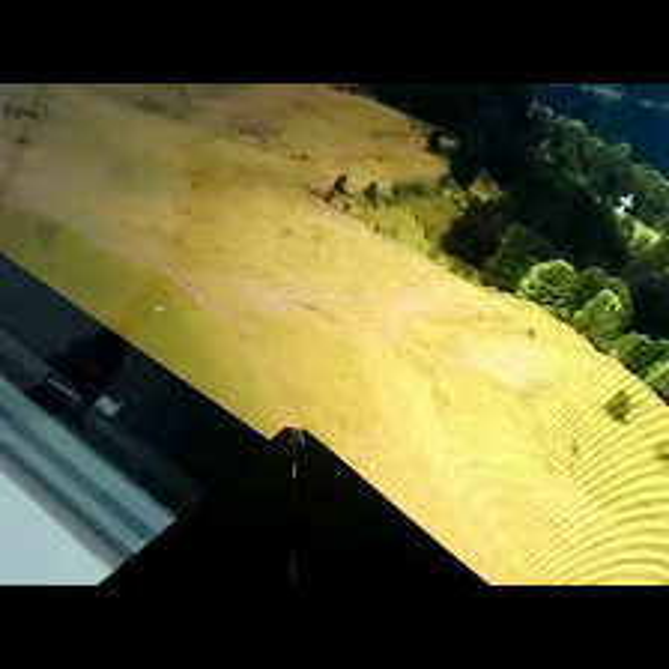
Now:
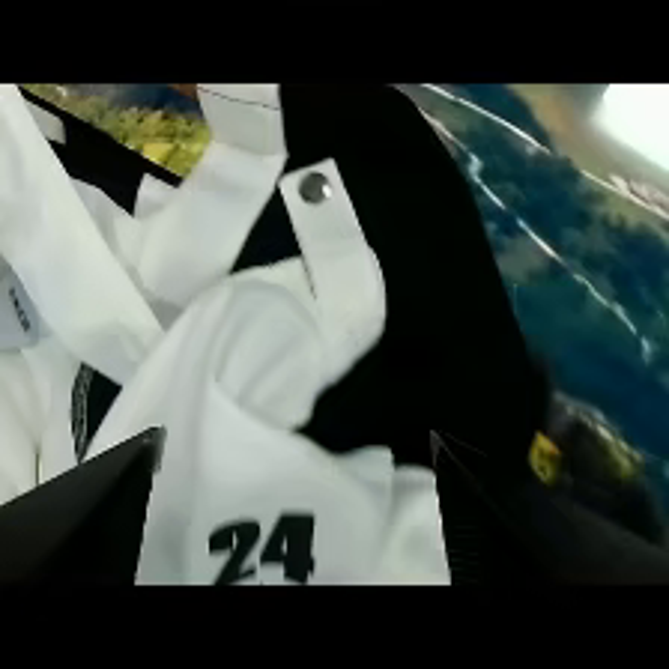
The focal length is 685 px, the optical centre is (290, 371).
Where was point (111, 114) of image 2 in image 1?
out of view
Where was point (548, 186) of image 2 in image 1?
out of view
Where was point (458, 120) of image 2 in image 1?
out of view
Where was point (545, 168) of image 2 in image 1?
out of view
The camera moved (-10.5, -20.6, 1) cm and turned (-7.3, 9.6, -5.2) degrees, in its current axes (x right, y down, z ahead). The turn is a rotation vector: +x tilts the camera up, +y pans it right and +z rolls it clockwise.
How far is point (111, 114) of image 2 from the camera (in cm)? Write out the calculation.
In image 1: out of view, so can't triangulate
Estimated depth ≈ 38.0 cm
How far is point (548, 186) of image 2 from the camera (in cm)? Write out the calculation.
In image 1: out of view, so can't triangulate
Estimated depth ≈ 33.1 cm
